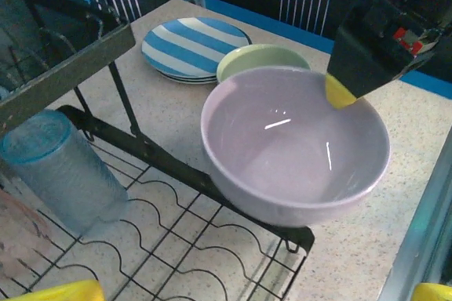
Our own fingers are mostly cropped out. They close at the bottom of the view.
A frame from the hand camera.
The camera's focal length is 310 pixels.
Sideways, where's the rack @ (249, 267) compared to the fingertips, in m? Tell me briefly. Answer: Looks like 0.007 m to the left.
How far forward of the tool tip is the rack @ (249, 267), along the tool axis, in m? Tell me briefly. Answer: 0.225 m or so.
Along the gripper's axis, how far is the bowl @ (295, 160) ahead of the jaws, in m? Tell me briefly. Answer: Something like 0.203 m.
So is the bowl @ (295, 160) left of the fingers, or right of them? Tell me briefly. Answer: Should be right.
